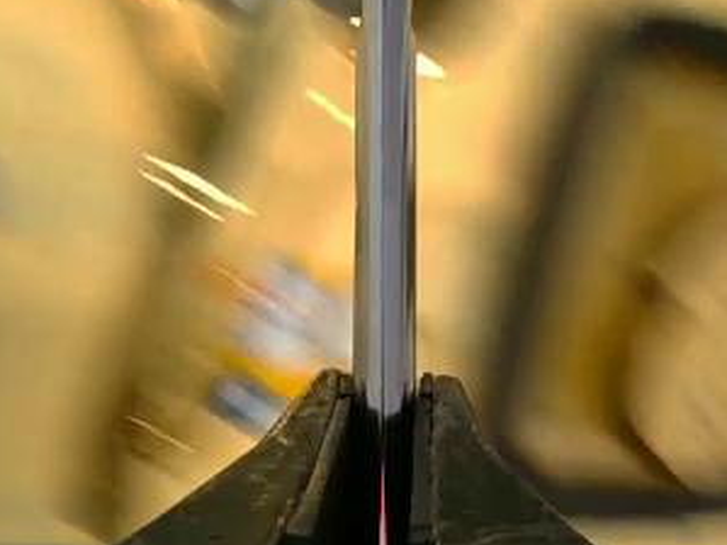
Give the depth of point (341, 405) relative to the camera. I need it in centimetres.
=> 13.0 cm
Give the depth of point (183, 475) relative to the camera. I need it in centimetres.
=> 30.4 cm
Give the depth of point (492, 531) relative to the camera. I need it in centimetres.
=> 8.4 cm
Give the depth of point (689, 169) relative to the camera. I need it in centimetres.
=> 34.4 cm
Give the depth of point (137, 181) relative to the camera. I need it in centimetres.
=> 27.4 cm
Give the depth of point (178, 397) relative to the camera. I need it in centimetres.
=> 29.6 cm
